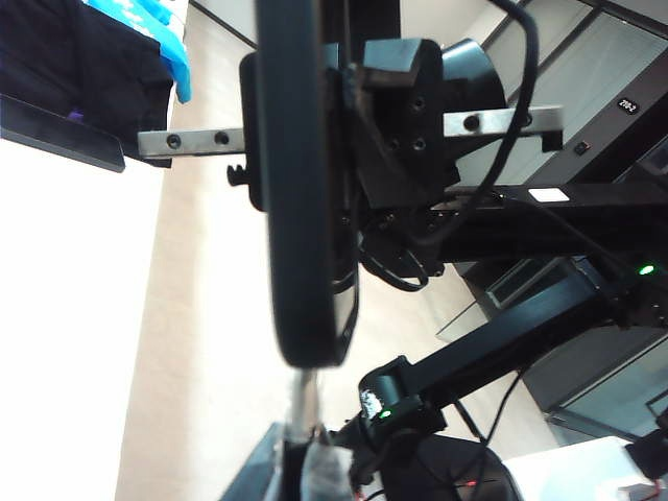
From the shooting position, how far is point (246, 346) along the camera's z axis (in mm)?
1767

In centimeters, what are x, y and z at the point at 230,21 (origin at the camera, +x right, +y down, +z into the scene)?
(-93.2, -190.5, 393.9)

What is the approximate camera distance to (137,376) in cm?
137.5

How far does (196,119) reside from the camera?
260.8cm

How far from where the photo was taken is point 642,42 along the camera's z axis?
3.212 meters

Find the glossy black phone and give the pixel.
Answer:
(297,261)

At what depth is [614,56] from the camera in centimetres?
333.5

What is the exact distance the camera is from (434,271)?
0.321m

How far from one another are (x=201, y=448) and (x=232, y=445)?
0.335 feet

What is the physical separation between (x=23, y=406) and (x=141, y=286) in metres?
0.188

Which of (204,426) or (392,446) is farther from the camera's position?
(204,426)

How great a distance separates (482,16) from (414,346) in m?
3.199

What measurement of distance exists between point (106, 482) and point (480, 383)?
331mm

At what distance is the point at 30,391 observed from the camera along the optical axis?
0.380 metres

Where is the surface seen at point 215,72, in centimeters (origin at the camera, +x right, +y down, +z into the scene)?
(-89.0, -125.3, 332.7)

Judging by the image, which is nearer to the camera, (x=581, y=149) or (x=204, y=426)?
(x=204, y=426)

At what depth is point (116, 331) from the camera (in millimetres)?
474

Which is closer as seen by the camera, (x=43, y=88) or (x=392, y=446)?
(x=392, y=446)
